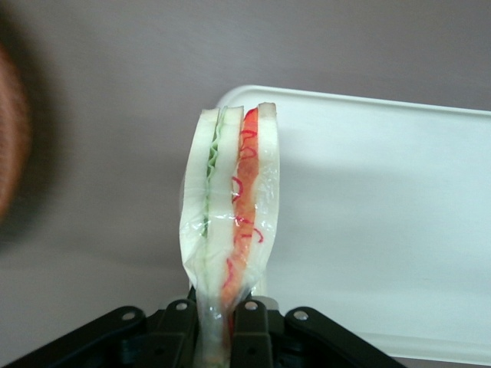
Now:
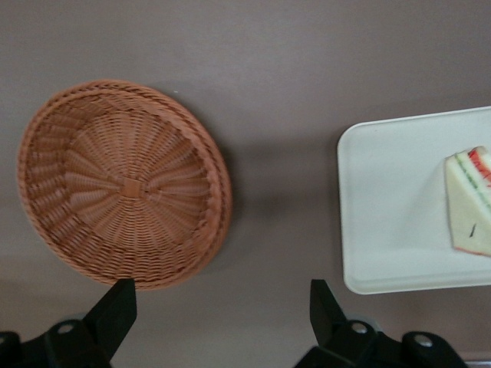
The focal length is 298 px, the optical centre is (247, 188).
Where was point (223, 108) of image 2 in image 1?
[52, 15]
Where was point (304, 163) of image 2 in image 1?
[167, 133]
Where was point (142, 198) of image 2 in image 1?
out of view
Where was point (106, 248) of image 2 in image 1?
out of view
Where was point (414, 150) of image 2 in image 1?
[324, 149]
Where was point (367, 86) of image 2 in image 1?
[273, 36]
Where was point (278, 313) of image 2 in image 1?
hidden
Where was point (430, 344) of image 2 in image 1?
on the gripper
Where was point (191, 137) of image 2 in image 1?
out of view
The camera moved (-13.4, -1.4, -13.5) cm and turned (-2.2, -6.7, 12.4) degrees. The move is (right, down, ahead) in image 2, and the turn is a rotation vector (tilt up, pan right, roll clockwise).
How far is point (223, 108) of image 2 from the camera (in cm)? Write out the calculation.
Match in image 1: (52, 15)
Lens distortion: small
Without the rotation = (52, 15) rotated by (2.2, 6.7, -12.4) degrees = (64, 53)
Shift in x = 64 - 223 = -159 px
Pixels from centre = 64 - 247 = -183 px
Depth = (focal length * move right - pixels from centre * move ahead) / shift = (298 * (-13.4) - (-183) * (-13.5)) / (-159) = (-3993.2 - 2470.5) / (-159) = -6463.7 / (-159) = 40.7 cm
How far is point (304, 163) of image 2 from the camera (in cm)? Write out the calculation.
Match in image 1: (167, 133)
Lens distortion: small
Without the rotation = (167, 133) rotated by (2.2, 6.7, -12.4) degrees = (192, 137)
Shift in x = 192 - 304 = -112 px
Pixels from centre = 192 - 247 = -55 px
Depth = (focal length * move right - pixels from centre * move ahead) / shift = (298 * (-13.4) - (-55) * (-13.5)) / (-112) = (-3993.2 - 742.5) / (-112) = -4735.7 / (-112) = 42.3 cm
